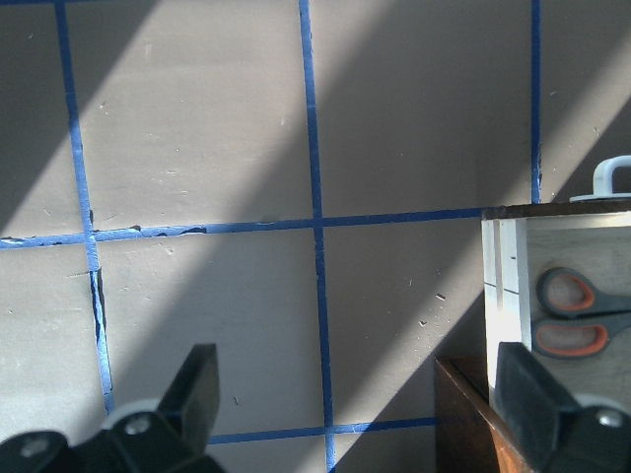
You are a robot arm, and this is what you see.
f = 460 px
Is the scissors less than 59 centimeters from the gripper's fingertips?
A) No B) Yes
Answer: B
